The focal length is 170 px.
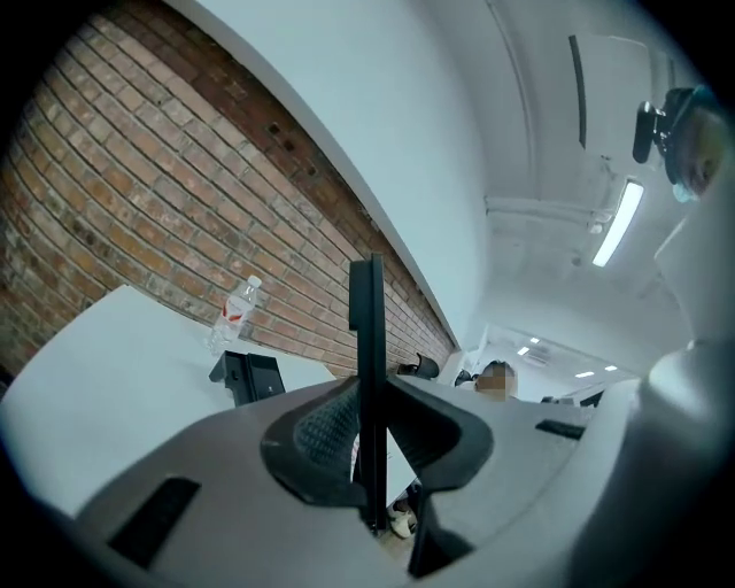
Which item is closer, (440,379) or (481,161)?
(481,161)

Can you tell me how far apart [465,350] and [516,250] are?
1822 millimetres

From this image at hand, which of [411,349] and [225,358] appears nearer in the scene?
[225,358]

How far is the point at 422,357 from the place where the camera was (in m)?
1.250

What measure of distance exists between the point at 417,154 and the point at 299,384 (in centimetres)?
106.3

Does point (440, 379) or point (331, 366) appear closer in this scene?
point (331, 366)

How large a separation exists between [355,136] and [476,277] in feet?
6.775

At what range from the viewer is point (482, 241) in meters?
1.834

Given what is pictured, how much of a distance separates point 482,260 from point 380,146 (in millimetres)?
2099

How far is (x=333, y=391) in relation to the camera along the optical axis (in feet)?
0.279

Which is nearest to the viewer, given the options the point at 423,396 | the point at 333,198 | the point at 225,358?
the point at 423,396

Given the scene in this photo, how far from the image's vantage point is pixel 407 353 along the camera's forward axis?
1.438 meters

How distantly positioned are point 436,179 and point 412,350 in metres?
1.343

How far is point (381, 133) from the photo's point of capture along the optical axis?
0.516 metres

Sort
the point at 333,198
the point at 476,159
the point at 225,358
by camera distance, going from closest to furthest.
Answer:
the point at 225,358 < the point at 333,198 < the point at 476,159

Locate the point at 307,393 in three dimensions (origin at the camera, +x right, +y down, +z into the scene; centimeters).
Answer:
(-3.2, 5.2, 8.0)

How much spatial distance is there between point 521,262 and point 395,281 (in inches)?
106.85

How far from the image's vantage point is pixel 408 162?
654 millimetres

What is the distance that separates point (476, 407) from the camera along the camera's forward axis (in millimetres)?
61

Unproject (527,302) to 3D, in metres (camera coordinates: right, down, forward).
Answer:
(2.728, 0.163, 2.378)

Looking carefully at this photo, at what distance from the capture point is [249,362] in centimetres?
28.5

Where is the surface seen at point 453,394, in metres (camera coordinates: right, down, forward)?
(0.042, 0.051, 0.075)

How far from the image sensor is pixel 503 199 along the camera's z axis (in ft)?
4.904
